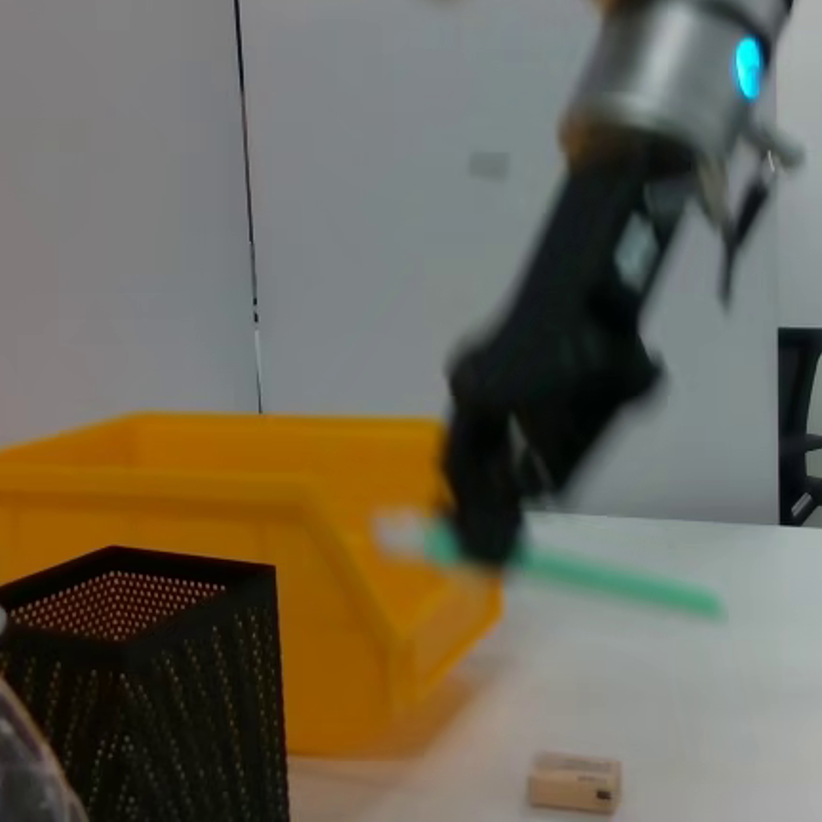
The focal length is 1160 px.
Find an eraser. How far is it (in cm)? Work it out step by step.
Position in the image: (566, 782)
Opposite edges: (529, 779), (620, 787)
Apparent size = sqrt((620 - 529)^2 + (787 - 779)^2) = 91 px
Physical size: about 3.3 cm
Distance = focal length * physical size / apparent size = 1160 * 3.3 / 91 = 42.1 cm
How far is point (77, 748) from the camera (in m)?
0.322
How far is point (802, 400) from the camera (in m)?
1.775
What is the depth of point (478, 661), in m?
0.571
